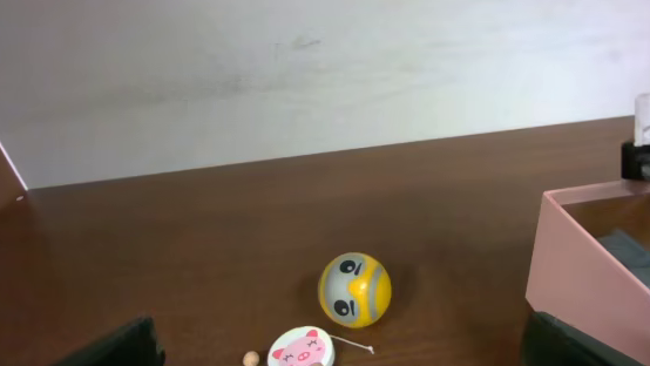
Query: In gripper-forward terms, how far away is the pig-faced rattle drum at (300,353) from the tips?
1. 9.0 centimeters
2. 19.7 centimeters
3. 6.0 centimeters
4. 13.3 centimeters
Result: 4.
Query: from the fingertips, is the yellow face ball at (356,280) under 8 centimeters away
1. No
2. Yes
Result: 1.
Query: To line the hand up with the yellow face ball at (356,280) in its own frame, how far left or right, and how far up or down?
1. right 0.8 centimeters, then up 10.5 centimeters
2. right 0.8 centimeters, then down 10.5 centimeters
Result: 2.
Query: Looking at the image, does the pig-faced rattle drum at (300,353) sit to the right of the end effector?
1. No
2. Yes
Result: 1.
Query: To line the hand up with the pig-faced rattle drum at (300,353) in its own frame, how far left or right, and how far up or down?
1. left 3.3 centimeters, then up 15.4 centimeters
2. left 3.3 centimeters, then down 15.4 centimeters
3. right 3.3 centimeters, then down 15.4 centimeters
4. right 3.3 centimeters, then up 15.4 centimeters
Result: 2.
